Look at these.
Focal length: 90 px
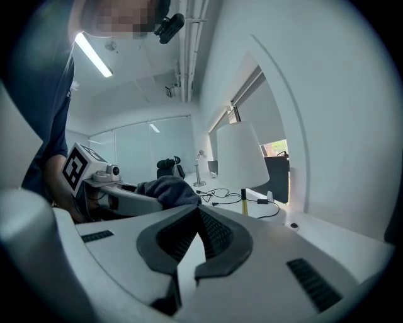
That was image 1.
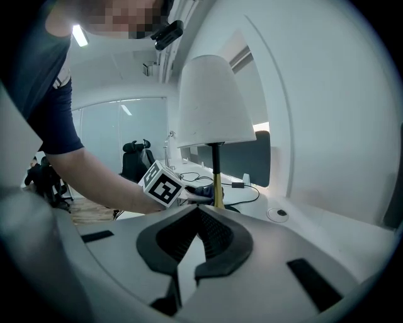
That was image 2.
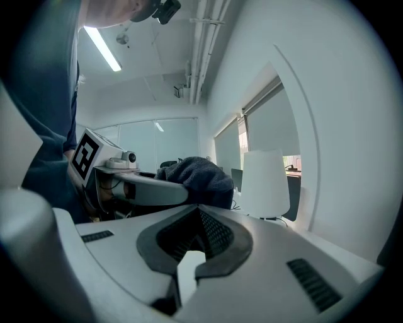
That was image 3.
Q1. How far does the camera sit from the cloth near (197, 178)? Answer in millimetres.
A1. 108

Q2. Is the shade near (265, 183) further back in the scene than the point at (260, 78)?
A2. Nope

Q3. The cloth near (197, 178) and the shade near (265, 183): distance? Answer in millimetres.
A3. 197

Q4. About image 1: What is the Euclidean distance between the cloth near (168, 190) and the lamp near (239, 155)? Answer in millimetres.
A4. 182

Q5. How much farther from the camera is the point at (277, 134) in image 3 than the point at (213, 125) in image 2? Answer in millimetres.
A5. 584

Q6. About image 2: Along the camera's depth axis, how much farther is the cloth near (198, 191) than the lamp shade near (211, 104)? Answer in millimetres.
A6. 152

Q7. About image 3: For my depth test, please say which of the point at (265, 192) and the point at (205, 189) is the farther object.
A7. point at (265, 192)

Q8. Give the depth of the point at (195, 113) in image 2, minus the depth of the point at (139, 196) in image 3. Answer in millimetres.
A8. 37

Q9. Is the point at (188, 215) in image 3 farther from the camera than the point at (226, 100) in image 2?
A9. Nope

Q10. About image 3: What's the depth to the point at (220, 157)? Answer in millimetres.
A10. 2159

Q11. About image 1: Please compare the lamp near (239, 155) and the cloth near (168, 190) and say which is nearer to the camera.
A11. cloth

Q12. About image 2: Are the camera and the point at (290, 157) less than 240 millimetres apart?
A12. Nope

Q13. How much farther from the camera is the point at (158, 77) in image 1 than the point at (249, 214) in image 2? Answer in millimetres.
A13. 1980

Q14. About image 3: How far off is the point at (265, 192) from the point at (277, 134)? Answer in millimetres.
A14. 780

